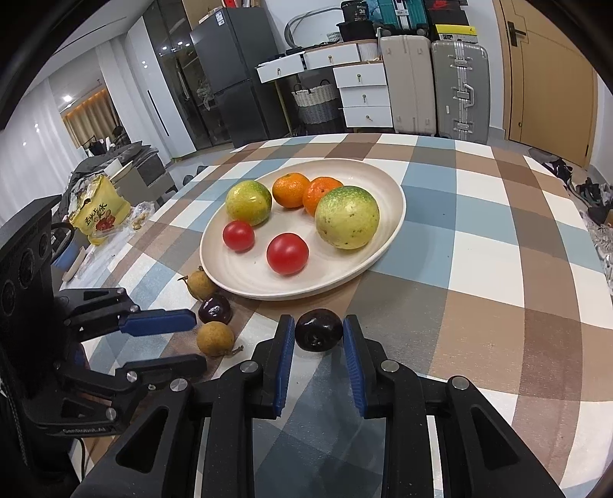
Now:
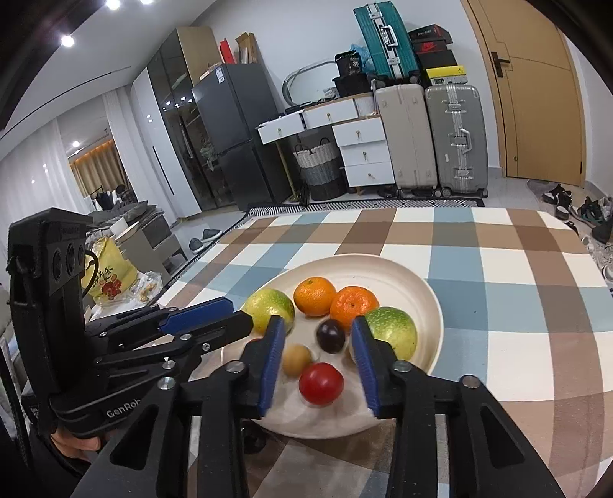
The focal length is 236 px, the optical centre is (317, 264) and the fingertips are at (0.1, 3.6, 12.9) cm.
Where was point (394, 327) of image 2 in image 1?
[354, 196]
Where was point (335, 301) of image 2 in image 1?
[307, 188]
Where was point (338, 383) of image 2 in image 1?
[303, 251]
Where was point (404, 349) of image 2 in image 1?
[364, 219]
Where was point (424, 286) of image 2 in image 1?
[394, 184]
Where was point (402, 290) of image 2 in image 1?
[374, 188]
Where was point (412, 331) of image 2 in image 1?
[372, 205]
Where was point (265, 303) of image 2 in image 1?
[245, 189]
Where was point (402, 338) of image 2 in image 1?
[361, 207]
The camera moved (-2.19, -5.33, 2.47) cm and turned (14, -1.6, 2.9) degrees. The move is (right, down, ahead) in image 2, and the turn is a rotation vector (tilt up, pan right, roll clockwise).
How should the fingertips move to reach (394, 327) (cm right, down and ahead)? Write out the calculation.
Same point in image 1: (354, 196)
Lens distortion: too large to triangulate
Depth ≈ 15.4 cm
Right of the camera ≈ 5.3 cm
Down from the camera ≈ 4.4 cm
From the fingertips = (right, down, depth) − fingertips = (5.3, 4.4, 15.4) − (0.1, 3.6, 12.9) = (5.2, 0.8, 2.5) cm
If I closed now, would that point be between the fingertips? no
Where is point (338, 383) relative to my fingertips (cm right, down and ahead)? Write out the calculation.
Same point in image 1: (303, 251)
Lens distortion: too large to triangulate
Depth ≈ 16.2 cm
Right of the camera ≈ 1.6 cm
Down from the camera ≈ 9.0 cm
From the fingertips = (right, down, depth) − fingertips = (1.6, 9.0, 16.2) − (0.1, 3.6, 12.9) = (1.5, 5.4, 3.3) cm
If I closed now, would that point be between the fingertips? no
